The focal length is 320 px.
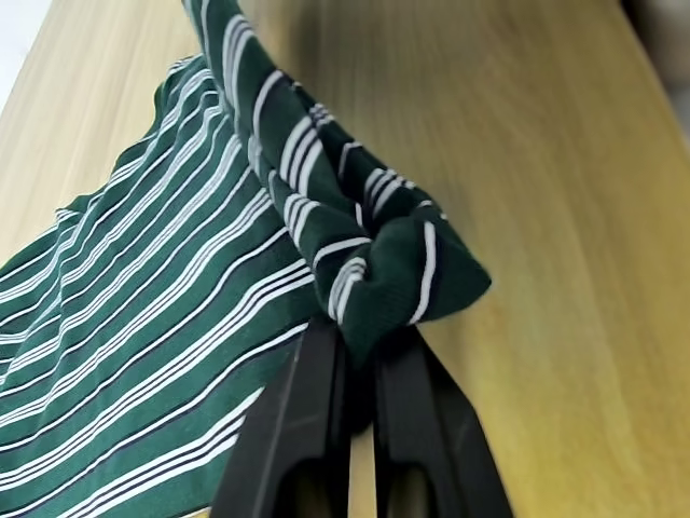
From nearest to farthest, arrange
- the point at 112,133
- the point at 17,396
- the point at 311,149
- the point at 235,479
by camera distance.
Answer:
the point at 235,479 → the point at 311,149 → the point at 17,396 → the point at 112,133

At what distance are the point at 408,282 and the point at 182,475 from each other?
119mm

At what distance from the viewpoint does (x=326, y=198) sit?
103 mm

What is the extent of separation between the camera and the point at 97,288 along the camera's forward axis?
0.213m

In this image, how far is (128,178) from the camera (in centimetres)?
23.1

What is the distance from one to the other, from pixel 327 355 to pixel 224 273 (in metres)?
0.091

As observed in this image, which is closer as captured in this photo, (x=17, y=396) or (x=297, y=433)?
(x=297, y=433)

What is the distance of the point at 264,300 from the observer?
0.124 meters

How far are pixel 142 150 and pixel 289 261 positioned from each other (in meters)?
0.188

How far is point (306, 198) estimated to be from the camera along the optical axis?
10.7 centimetres

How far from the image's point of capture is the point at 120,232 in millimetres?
218

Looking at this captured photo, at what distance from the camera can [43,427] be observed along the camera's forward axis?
199 mm

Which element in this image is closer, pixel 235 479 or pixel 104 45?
pixel 235 479

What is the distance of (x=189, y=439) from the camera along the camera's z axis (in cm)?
12.8

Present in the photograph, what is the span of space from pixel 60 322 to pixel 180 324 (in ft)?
0.472

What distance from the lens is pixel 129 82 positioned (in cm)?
31.0

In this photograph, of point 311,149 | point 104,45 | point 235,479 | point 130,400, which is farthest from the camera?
point 104,45

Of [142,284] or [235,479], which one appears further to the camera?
[142,284]

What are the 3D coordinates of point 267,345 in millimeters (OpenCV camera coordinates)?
(-30, 24, 118)

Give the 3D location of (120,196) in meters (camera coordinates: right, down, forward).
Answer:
(-0.161, -0.059, 0.229)

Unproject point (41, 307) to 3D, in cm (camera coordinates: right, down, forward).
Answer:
(-24.1, 2.1, 25.4)

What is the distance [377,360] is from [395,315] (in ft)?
0.034

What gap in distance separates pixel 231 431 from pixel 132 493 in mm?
62
